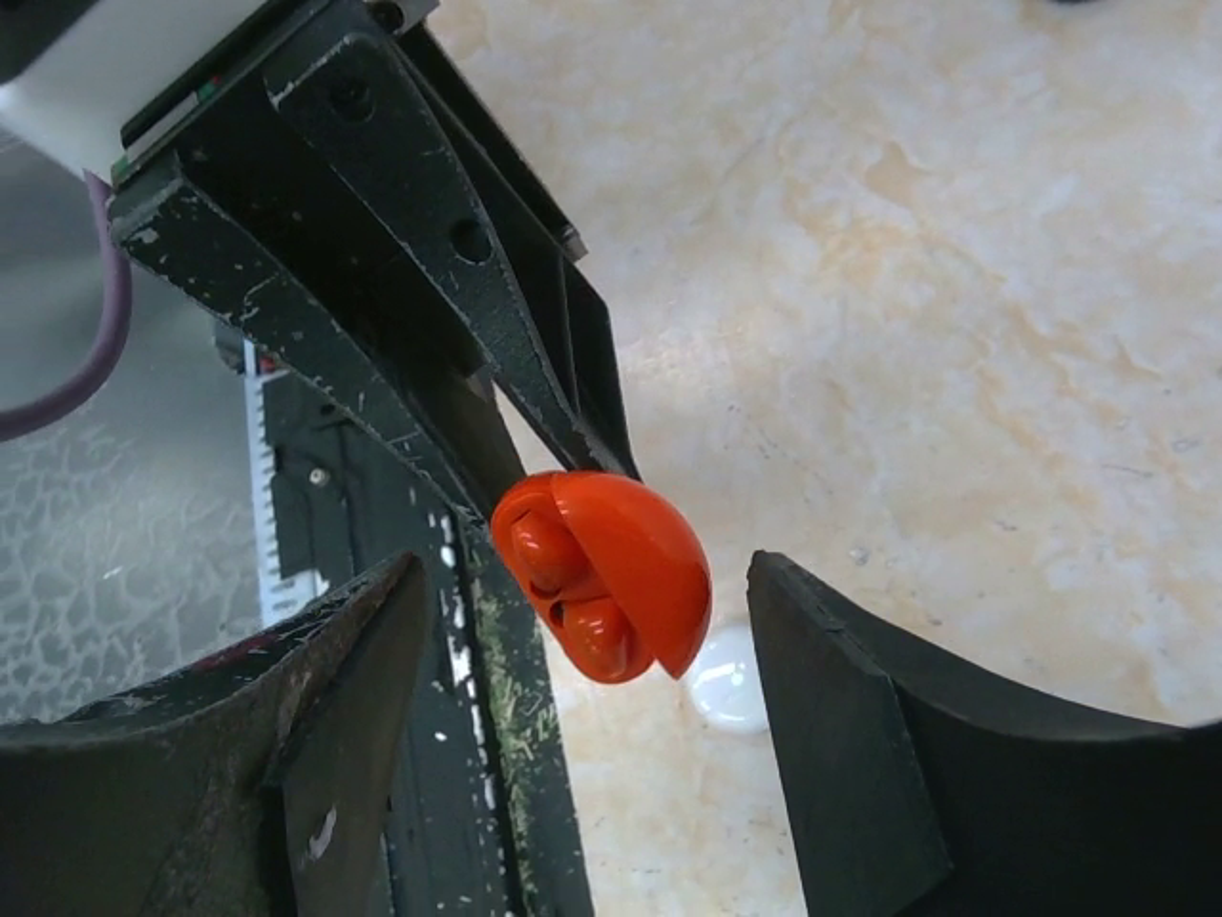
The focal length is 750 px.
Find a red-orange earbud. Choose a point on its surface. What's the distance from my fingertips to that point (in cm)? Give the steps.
Where the fingertips would meet: pixel (592, 566), depth: about 14.9 cm
Red-orange earbud: pixel (604, 558), depth: about 14.0 cm
Forward = object depth - fingertip depth = 14.0 - 14.9 = -0.9 cm
Right of the fingertips: about 0.2 cm
Down from the fingertips: about -0.3 cm
Total distance = sqrt(forward^2 + right^2 + down^2) = sqrt((-0.9)^2 + 0.2^2 + (-0.3)^2) = 1.0 cm
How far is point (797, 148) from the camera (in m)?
0.413
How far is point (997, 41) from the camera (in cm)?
39.2
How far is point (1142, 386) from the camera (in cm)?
33.2
